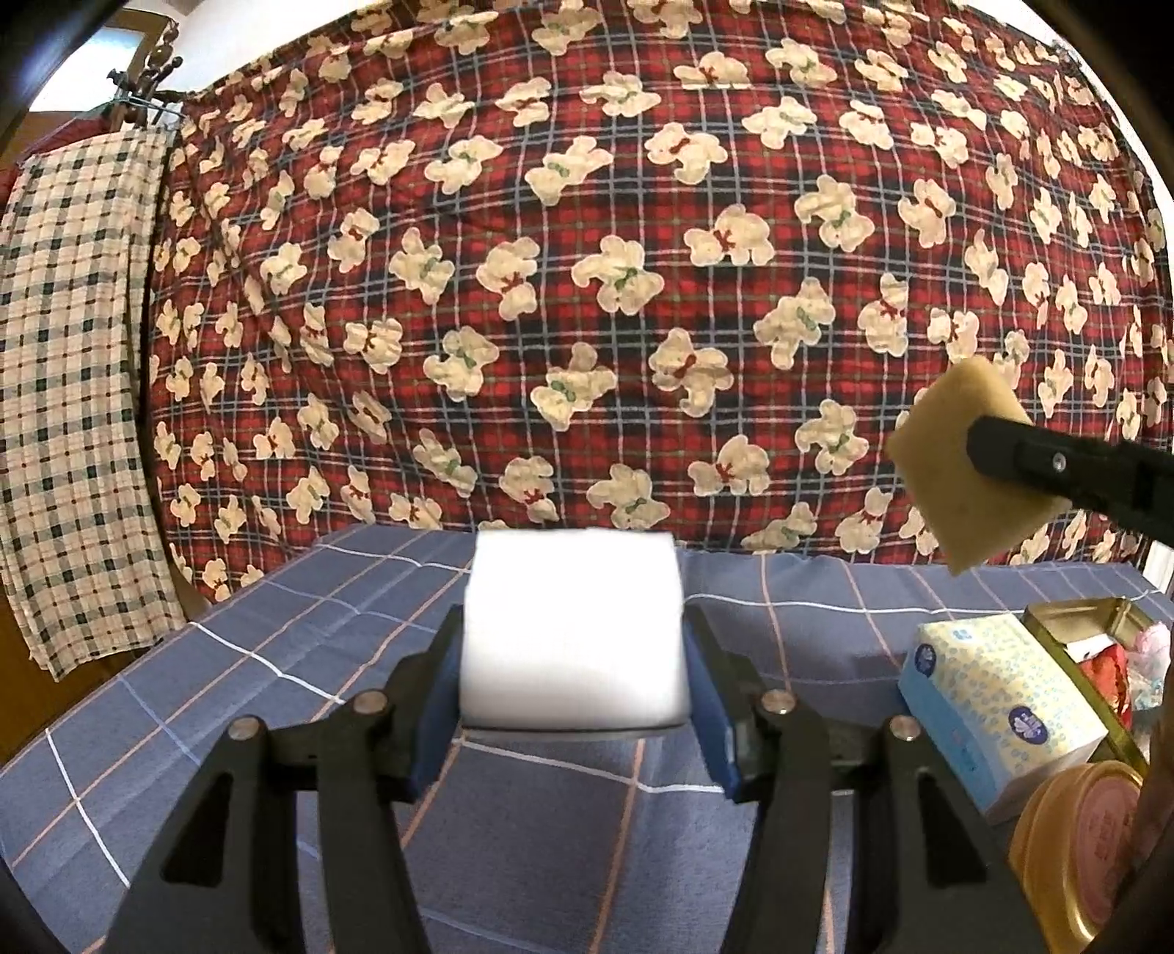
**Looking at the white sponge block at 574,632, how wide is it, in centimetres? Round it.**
~5cm

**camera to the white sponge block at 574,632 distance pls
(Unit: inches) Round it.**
~4in

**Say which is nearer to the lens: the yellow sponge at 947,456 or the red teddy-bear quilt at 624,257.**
The yellow sponge

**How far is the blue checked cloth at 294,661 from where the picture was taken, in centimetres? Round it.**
~25cm

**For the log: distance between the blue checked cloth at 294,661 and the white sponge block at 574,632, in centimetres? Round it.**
~26cm

